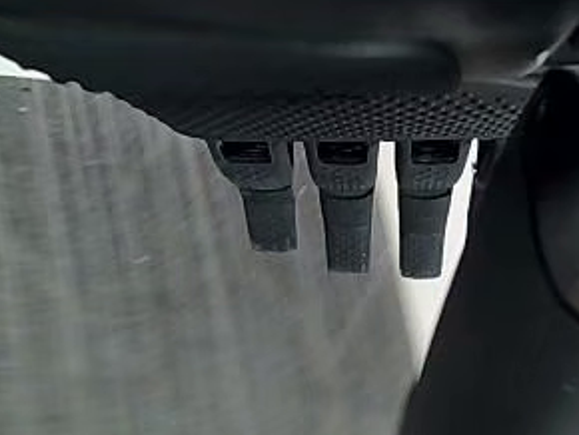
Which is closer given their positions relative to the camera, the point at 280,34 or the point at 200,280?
the point at 280,34

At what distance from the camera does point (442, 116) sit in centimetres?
9.1

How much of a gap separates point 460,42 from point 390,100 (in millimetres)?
33

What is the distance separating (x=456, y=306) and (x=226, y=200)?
2.149 feet

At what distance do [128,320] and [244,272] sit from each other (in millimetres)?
132

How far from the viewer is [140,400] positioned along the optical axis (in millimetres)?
609

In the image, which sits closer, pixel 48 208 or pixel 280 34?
pixel 280 34

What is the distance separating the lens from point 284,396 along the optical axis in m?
0.664

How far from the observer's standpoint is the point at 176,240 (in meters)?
0.672

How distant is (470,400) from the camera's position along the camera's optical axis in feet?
0.199

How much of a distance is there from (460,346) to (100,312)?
599 millimetres

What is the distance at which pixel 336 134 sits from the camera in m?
0.102

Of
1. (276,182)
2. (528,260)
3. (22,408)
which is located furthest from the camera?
(22,408)

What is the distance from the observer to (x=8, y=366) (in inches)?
22.87

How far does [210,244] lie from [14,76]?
24.9 centimetres

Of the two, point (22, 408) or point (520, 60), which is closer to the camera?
point (520, 60)

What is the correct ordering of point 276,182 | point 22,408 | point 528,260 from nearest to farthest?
point 528,260, point 276,182, point 22,408

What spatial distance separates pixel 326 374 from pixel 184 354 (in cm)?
16.3

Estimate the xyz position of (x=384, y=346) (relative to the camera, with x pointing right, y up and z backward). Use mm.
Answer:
(118, -161, -733)

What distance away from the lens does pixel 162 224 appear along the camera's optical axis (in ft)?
2.207

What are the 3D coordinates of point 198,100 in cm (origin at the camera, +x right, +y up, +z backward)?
(-1.2, 1.6, -9.0)

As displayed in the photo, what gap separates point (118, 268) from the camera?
640mm

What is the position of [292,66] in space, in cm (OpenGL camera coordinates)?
(0.1, 1.5, -6.2)
